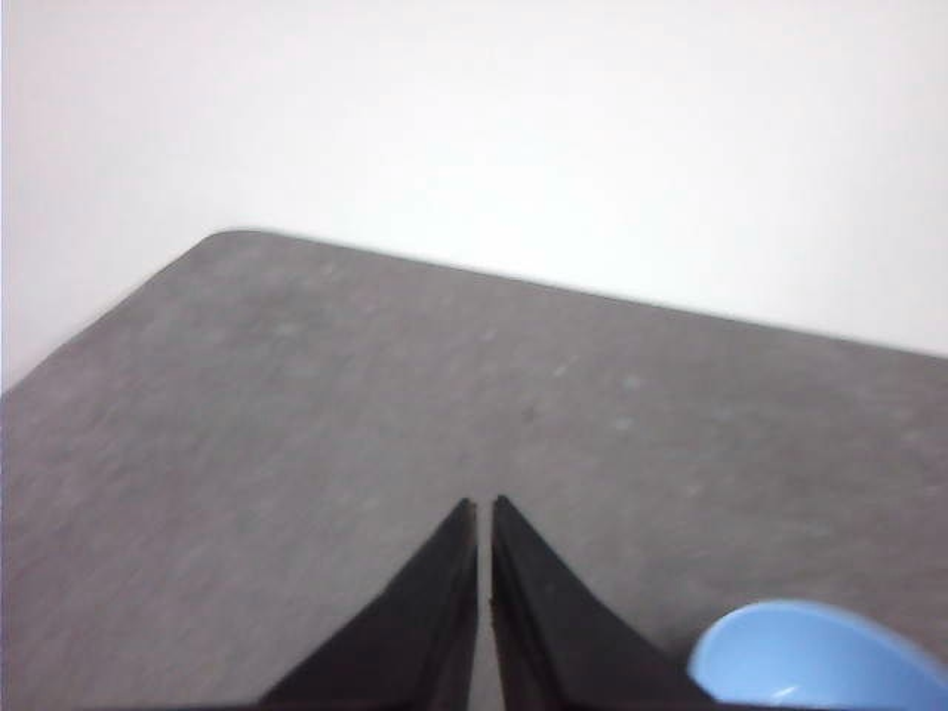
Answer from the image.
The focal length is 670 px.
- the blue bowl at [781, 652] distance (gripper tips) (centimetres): 26.7
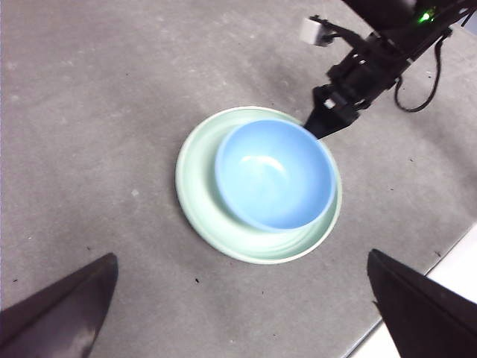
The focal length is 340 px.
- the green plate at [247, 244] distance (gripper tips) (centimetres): 26.7
